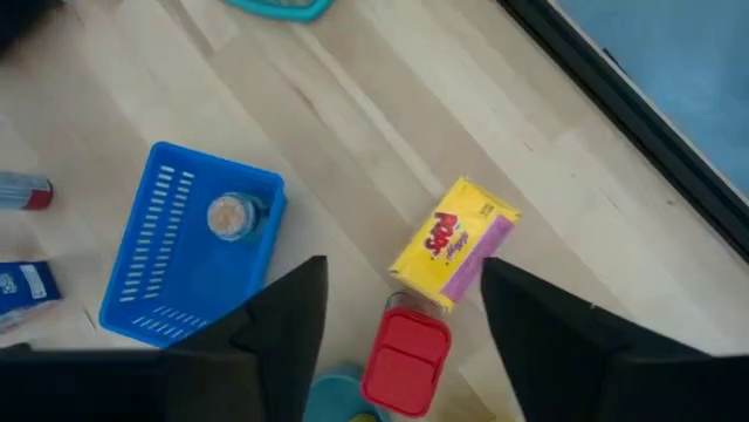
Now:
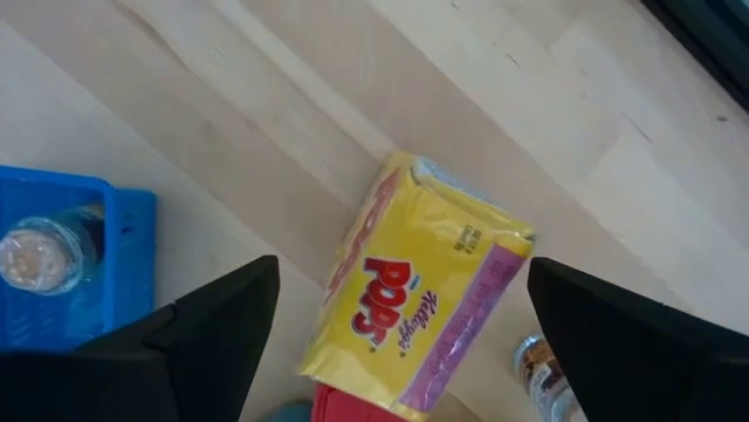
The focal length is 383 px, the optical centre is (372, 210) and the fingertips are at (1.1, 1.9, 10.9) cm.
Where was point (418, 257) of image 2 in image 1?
[462, 213]
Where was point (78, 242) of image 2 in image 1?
[252, 212]
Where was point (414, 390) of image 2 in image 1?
[450, 286]
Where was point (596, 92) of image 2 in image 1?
[582, 173]
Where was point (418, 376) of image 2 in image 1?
[453, 277]
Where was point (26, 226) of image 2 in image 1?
[230, 195]
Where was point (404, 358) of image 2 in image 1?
[447, 265]
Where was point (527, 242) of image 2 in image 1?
[516, 217]
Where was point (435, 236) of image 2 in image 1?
[471, 205]
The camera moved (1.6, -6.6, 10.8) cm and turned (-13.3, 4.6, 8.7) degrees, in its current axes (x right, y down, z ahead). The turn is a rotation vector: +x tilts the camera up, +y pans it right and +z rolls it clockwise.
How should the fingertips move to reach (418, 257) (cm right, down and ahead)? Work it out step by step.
Match in image 1: (462, 213)
Lens distortion: small
Without the rotation = (462, 213) rotated by (13.3, -4.6, -8.7) degrees = (425, 112)
Disparity in y = 112 - 257 = -145 px
Pixels from centre = 112 - 210 = -98 px
Depth = (focal length * move down - pixels from centre * move ahead) / disparity = (383 * (-6.6) - (-98) * 10.8) / (-145) = (-2527.8 - (-1058.4)) / (-145) = -1469.4 / (-145) = 10.1 cm
Right of the camera = (x - centre x) * depth / focal length = (418 - 372) * 10.1 / 383 = 1.2 cm
Down from the camera = (y - centre y) * depth / focal length = (257 - 210) * 10.1 / 383 = 1.2 cm
Offset = (right, down, depth) - fingertips = (1.2, 1.2, 10.1) - (1.1, 1.9, 10.9) = (0.1, -0.7, -0.8) cm
Between the fingers? yes
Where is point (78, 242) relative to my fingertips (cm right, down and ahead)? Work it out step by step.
Match in image 1: (252, 212)
Lens distortion: small
Without the rotation = (252, 212) rotated by (13.3, -4.6, -8.7) degrees = (209, 142)
Disparity in x = 209 - 78 = 131 px
Pixels from centre = 209 - 372 = -163 px
Depth = (focal length * move right - pixels from centre * move ahead) / disparity = (383 * 1.6 - (-163) * 10.8) / 131 = (612.8 - (-1760.4)) / 131 = 2373.2 / 131 = 18.1 cm
Right of the camera ≈ -14.1 cm
Down from the camera ≈ 1.5 cm
Offset = (right, down, depth) - fingertips = (-14.1, 1.5, 18.1) - (1.1, 1.9, 10.9) = (-15.2, -0.4, 7.2) cm
Between the fingers? no
